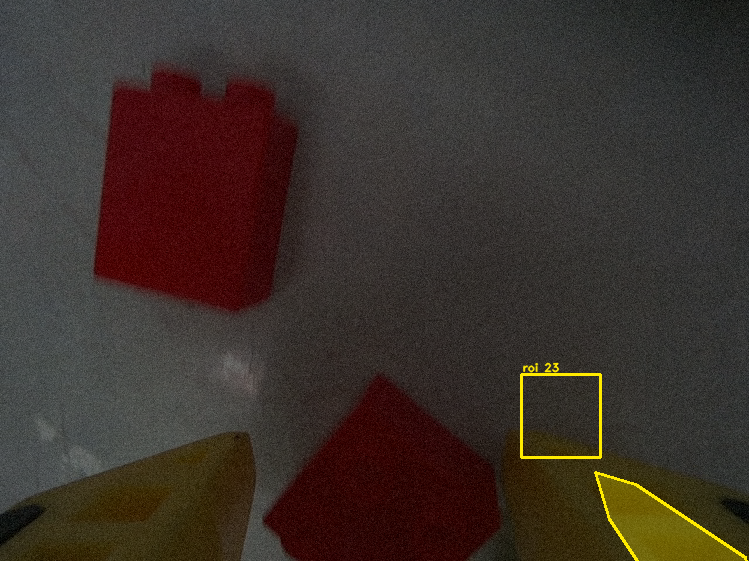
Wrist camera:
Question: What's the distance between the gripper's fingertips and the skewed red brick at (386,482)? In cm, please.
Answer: 1.7

